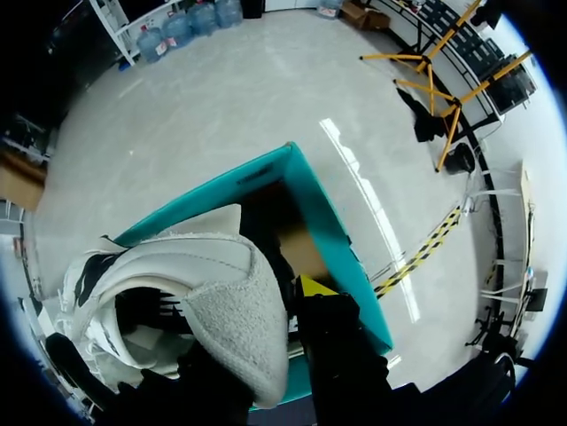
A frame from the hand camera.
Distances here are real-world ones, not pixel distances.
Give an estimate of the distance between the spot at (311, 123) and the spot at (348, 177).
approximately 43.7 cm
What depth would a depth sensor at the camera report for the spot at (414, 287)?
approximately 112.2 cm
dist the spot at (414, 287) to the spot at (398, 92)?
approximately 172.0 cm
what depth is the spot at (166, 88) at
approximately 111.4 cm
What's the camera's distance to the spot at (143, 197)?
approximately 102.9 cm
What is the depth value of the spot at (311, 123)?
approximately 115.9 cm
